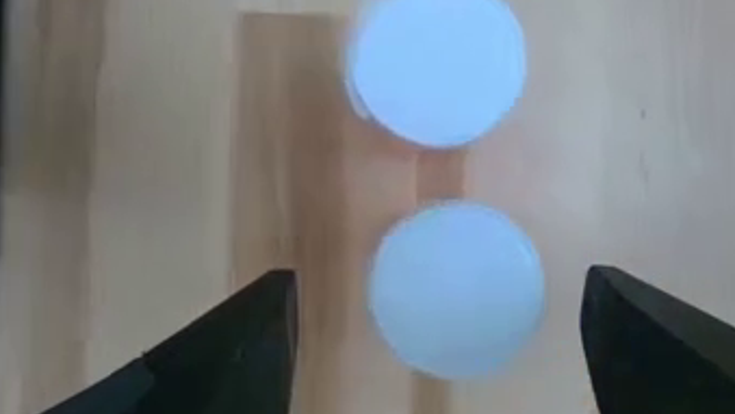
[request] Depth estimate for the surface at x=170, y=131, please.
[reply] about 16.1 cm
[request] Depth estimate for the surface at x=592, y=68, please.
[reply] about 16.2 cm
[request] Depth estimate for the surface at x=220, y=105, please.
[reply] about 16.1 cm
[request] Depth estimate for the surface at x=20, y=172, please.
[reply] about 16.1 cm
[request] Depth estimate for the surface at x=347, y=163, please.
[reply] about 16.2 cm
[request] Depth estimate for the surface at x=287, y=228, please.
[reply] about 16.2 cm
